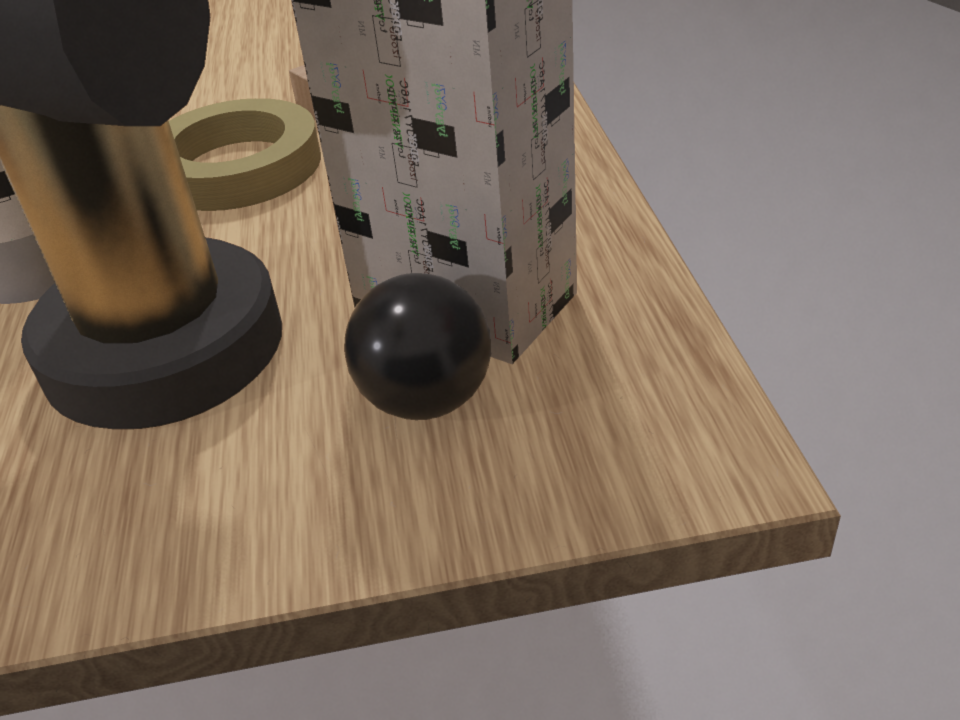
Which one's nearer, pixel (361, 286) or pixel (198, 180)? Pixel (361, 286) sits closer.
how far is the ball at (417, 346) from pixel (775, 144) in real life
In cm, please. roughly 206.3 centimeters
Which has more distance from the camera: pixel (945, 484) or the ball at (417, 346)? I'd go with pixel (945, 484).
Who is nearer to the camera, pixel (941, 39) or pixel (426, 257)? It looks like pixel (426, 257) is nearer.
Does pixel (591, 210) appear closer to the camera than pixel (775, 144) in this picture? Yes.
